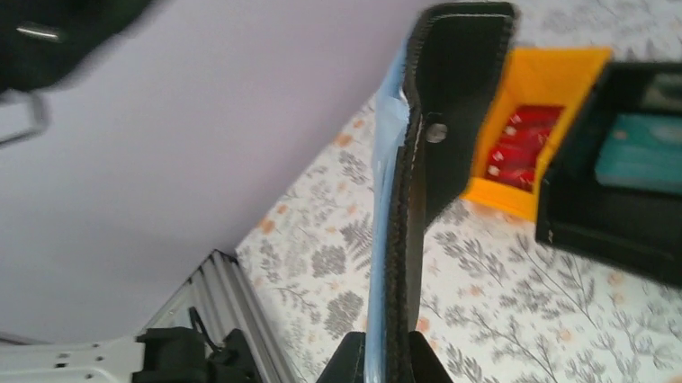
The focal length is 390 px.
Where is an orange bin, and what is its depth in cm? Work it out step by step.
Position in the image: (550, 75)
Endpoints: (490, 206), (563, 49)
Apparent size = sqrt((563 - 490)^2 + (206 - 49)^2) = 173 px
Physical size ≈ 18.3 cm
Depth = focal length * physical size / apparent size = 390 * 18.3 / 173 = 41.3 cm
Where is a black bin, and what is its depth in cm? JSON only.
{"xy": [632, 228], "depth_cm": 35.2}
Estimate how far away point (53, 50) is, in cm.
16.5
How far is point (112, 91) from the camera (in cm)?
53.8
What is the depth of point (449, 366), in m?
0.384
